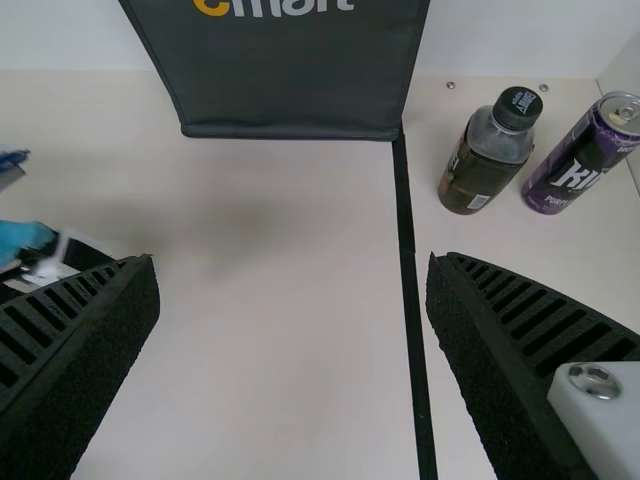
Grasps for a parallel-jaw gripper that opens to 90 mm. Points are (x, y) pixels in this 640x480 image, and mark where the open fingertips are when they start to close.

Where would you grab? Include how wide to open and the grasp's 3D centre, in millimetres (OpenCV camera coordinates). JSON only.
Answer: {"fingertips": [[466, 111], [545, 147]], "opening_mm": 82, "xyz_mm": [179, -108, 379]}

